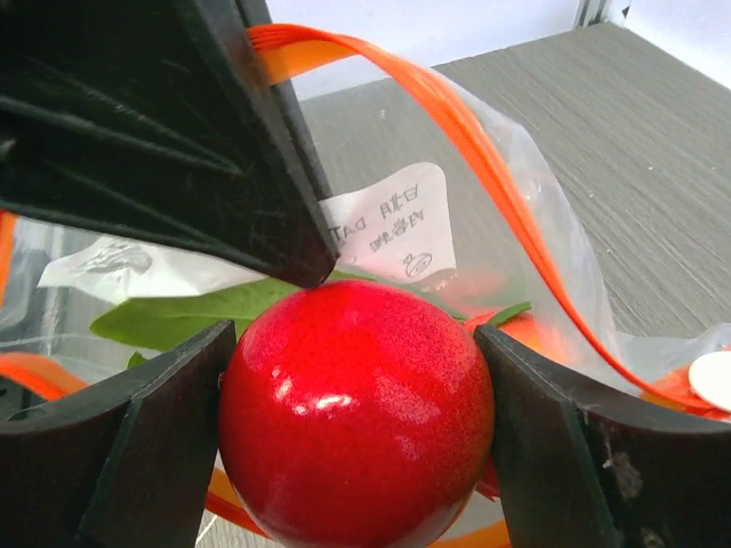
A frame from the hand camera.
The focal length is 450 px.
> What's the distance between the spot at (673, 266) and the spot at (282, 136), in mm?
About 368 mm
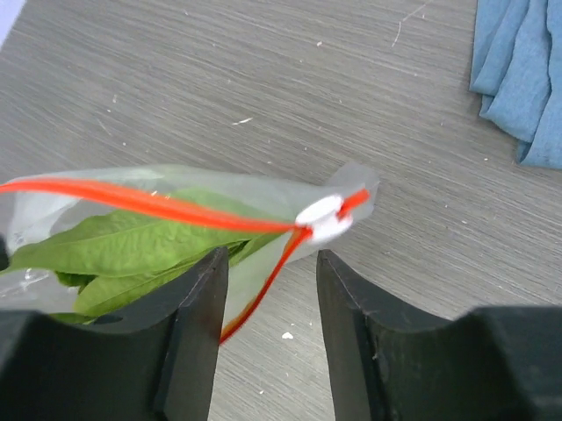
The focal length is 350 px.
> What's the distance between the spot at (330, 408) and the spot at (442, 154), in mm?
About 269 mm
